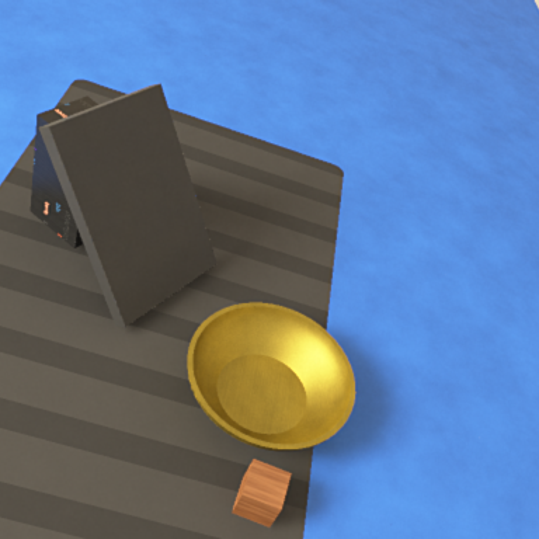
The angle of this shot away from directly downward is 46 deg.
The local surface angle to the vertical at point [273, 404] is 90 deg.
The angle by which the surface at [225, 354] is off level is 38 deg.
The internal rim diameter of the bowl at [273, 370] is 12.7 centimetres.
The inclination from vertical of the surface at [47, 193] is 0 deg.
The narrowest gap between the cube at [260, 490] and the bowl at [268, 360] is 0.9 centimetres.
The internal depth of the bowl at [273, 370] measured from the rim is 3.2 centimetres.
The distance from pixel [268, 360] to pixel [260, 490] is 13.4 centimetres.
